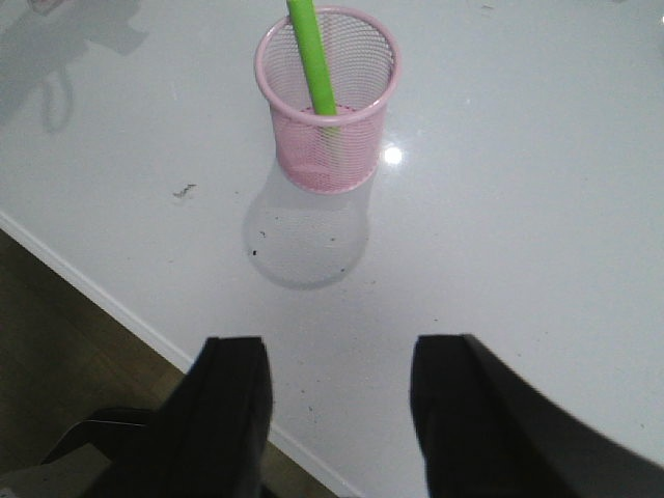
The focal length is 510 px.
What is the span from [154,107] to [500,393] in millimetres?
401

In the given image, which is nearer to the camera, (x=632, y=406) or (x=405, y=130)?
(x=632, y=406)

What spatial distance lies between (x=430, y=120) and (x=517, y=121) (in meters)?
0.070

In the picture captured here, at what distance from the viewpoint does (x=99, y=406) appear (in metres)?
1.068

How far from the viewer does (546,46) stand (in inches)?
17.61

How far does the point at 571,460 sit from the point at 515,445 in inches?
0.40

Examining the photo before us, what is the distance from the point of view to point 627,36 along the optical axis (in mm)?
452

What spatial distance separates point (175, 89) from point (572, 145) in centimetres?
32.5

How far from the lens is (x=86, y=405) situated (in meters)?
1.069

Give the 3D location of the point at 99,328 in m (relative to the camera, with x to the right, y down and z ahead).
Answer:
(-0.504, 0.201, 1.130)

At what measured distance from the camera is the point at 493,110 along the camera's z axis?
421 millimetres

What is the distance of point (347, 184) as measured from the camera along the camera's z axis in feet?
1.257

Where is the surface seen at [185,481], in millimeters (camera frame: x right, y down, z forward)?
(-20, 34, 71)

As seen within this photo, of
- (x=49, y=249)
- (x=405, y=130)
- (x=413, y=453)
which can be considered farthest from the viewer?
(x=405, y=130)

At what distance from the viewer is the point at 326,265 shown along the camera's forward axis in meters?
0.369

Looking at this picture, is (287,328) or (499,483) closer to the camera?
(499,483)

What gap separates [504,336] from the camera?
349 millimetres

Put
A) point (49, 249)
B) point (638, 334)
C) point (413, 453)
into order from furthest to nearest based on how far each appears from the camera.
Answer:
point (49, 249)
point (638, 334)
point (413, 453)

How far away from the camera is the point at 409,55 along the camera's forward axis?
444mm

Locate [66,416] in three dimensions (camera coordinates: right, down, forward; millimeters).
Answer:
(-538, 369, 1059)

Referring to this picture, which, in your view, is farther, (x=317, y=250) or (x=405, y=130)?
(x=405, y=130)

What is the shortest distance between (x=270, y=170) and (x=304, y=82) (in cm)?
7.2

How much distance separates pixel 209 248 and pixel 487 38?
30.0 cm
